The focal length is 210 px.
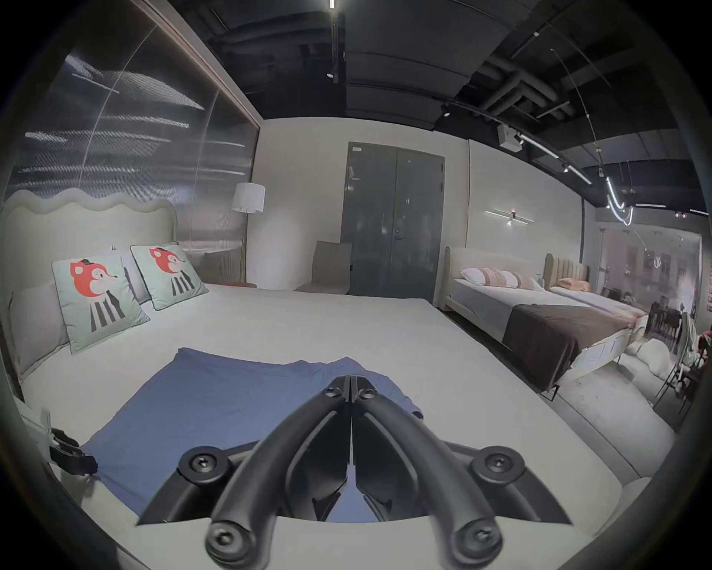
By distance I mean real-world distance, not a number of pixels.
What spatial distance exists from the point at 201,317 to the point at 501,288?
2.91 meters

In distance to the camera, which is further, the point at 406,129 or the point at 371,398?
the point at 406,129

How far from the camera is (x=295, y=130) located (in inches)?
97.34

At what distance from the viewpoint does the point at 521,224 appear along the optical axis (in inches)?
112.79

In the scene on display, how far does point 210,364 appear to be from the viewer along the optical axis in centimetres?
46.9

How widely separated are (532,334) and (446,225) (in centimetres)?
210.1

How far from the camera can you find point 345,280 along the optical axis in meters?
2.01

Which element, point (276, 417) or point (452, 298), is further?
point (452, 298)

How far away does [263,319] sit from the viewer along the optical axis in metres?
0.84

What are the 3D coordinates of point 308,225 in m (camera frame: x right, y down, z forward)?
(-0.646, -0.835, 2.753)

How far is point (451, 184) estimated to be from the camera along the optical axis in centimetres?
274.4

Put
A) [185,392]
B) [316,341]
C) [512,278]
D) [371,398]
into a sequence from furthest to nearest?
[512,278] → [316,341] → [185,392] → [371,398]

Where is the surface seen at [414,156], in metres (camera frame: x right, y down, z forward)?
(0.855, -1.909, 2.641)

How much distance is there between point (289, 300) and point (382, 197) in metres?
2.20

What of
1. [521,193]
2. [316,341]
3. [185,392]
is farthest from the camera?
[521,193]

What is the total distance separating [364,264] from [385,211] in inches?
31.27

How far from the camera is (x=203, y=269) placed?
1.82 meters

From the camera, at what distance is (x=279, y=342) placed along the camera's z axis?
0.66 meters

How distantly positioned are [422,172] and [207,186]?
278.1cm

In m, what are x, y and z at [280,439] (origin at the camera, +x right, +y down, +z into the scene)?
(-0.026, 0.054, 0.058)

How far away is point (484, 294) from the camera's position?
1.99 meters

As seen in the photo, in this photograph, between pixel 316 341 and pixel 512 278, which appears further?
pixel 512 278

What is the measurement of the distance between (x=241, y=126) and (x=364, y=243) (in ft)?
7.83
